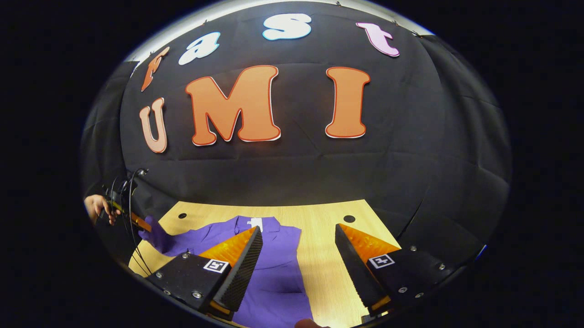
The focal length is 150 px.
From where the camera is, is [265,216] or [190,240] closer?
[190,240]

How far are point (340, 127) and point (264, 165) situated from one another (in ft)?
1.05

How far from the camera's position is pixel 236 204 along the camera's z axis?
69.2 centimetres

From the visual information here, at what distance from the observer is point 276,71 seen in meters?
0.36

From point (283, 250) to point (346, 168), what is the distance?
0.43 meters

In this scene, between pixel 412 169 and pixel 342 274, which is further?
pixel 412 169

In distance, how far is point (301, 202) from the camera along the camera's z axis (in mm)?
681

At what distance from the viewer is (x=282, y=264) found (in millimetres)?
349

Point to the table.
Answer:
(319, 237)

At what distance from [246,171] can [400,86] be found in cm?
73.6

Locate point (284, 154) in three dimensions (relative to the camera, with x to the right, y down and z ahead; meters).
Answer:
(-0.027, -0.055, 0.526)

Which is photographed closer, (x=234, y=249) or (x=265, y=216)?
(x=234, y=249)

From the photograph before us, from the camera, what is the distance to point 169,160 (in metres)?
0.52

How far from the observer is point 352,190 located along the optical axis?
0.65 meters

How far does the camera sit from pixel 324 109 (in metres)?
0.43

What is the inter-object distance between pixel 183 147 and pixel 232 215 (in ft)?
1.38

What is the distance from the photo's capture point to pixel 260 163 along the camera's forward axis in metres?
0.55

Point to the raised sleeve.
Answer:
(157,234)

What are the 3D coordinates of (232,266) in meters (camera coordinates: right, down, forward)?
(-0.041, 0.077, 0.072)
